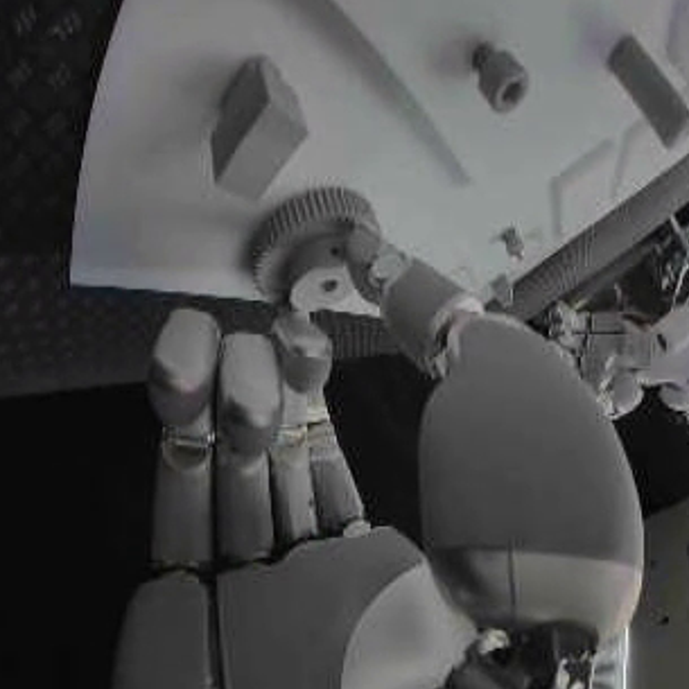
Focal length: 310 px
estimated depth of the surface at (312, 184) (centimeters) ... 11.2
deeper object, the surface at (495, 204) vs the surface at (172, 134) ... surface at (495, 204)
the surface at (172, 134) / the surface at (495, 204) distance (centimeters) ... 17.6
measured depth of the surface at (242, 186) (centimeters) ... 6.7
